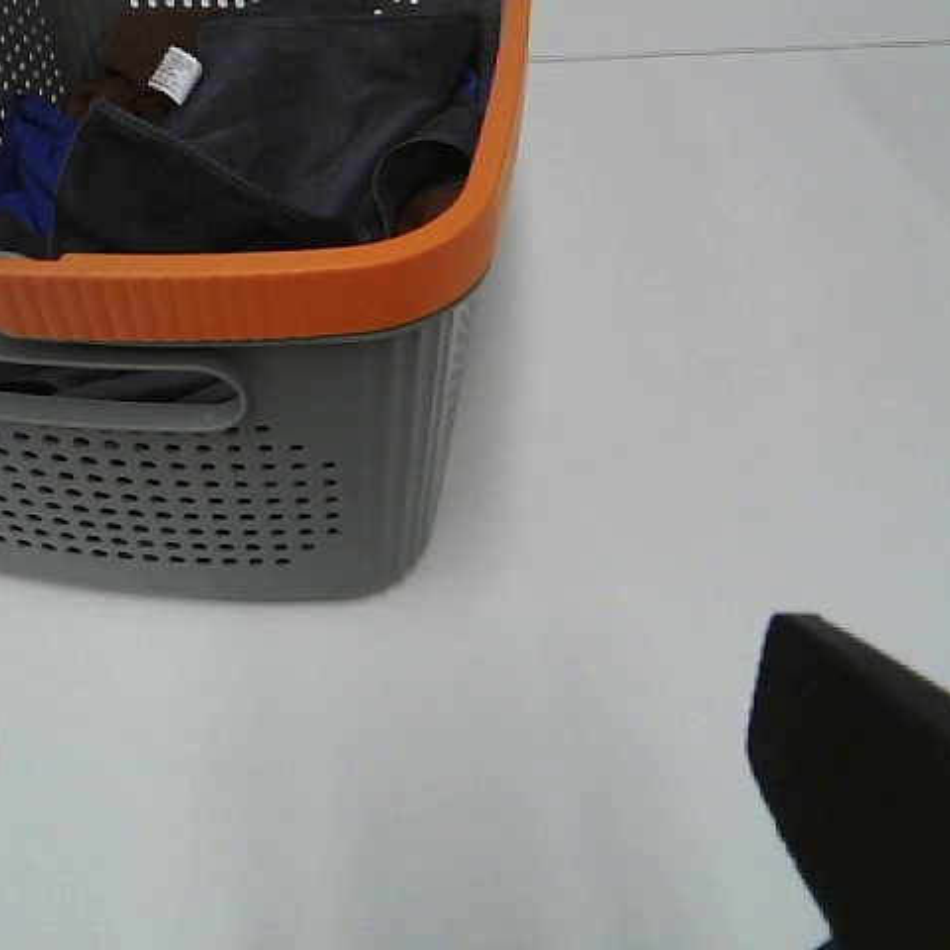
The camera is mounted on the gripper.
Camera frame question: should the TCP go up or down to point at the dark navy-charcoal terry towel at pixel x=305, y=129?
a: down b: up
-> b
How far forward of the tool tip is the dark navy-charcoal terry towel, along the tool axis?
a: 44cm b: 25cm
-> a
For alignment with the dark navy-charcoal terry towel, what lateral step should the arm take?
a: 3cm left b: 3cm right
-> a
